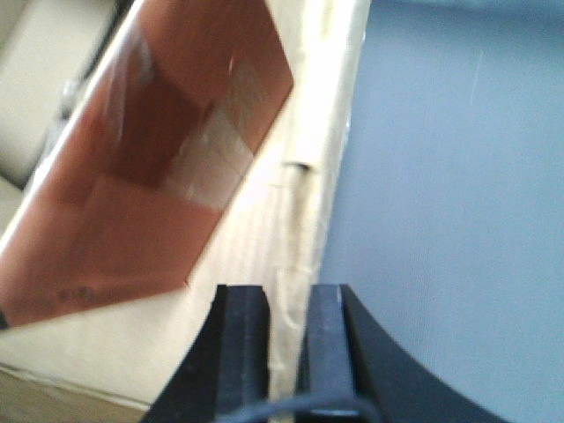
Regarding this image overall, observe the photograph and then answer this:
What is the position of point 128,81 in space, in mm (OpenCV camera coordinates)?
(-43, -32, 122)

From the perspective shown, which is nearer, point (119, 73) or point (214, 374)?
point (214, 374)

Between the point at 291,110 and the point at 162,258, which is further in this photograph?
the point at 291,110

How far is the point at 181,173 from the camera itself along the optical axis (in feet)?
0.564

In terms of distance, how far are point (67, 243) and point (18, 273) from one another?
1.6 centimetres

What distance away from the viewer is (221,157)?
20.3 cm

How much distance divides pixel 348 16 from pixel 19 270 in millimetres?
109

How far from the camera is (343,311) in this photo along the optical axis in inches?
3.90

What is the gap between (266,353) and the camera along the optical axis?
91 mm

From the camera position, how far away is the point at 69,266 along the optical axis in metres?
0.132

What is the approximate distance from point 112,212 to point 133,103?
3.7 cm

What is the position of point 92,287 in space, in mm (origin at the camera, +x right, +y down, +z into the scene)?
(-64, 31, 149)

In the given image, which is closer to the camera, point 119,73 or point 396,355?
point 396,355

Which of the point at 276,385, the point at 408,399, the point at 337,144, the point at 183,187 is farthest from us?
the point at 183,187

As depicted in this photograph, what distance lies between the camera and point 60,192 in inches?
4.63

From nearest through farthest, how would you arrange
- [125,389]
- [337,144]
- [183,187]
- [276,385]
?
1. [276,385]
2. [337,144]
3. [183,187]
4. [125,389]

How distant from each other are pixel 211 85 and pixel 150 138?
3.4 centimetres

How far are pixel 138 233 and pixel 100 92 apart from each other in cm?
6.3

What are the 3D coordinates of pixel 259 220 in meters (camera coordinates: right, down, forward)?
(-0.014, 0.014, 0.270)

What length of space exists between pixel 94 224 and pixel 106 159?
0.022 m

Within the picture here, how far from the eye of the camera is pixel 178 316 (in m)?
0.260

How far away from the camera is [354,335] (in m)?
0.089

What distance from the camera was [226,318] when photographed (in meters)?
0.097
